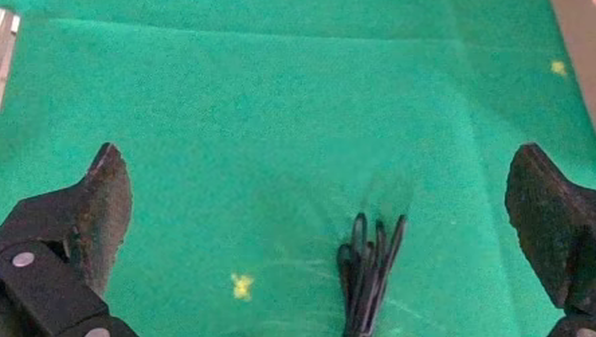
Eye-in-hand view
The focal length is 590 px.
**How far is the spot at (502, 30) from where the picture was taken? Don't use digits.**
four hundred fifty-two millimetres

**How far is the spot at (57, 168) from where the picture was taken? Don't use digits.**
three hundred forty-one millimetres

**How far is the spot at (431, 241) from where the picture was taken? Don't use digits.**
three hundred sixty-eight millimetres

**How far is the spot at (144, 86) from where the picture was taken? Don't use digits.**
three hundred seventy-two millimetres

